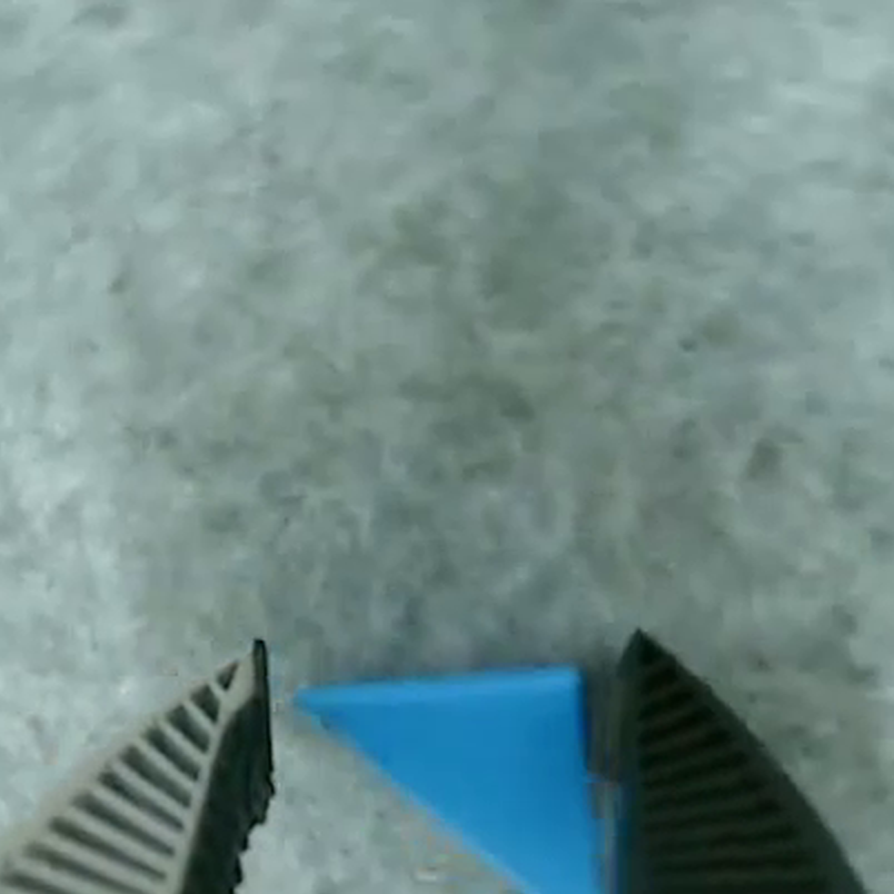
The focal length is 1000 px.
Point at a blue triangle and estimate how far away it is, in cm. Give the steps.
Position in the image: (492, 763)
Endpoints: (445, 824), (573, 667)
Size in the image = √((573 - 445)² + (824 - 667)²) = 203 px
Actual size ≈ 2.5 cm
Distance from the camera = focal length · actual size / size in the image = 1000 · 2.5 / 203 = 12.3 cm
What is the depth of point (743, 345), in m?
0.117
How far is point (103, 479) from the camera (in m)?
0.127
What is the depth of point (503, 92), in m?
0.119
